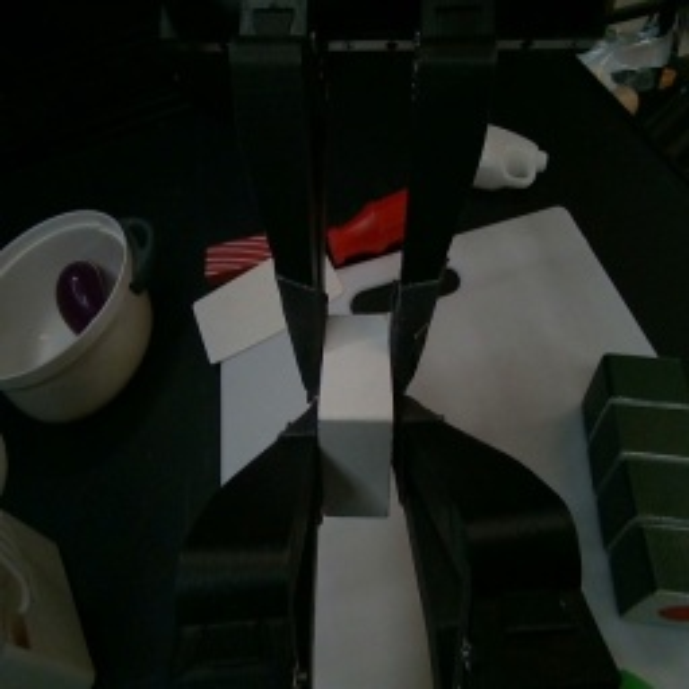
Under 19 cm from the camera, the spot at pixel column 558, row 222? No
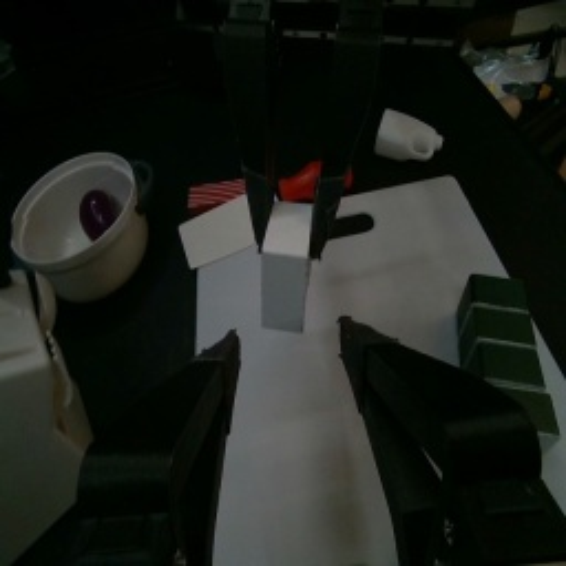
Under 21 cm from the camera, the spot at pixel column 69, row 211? No
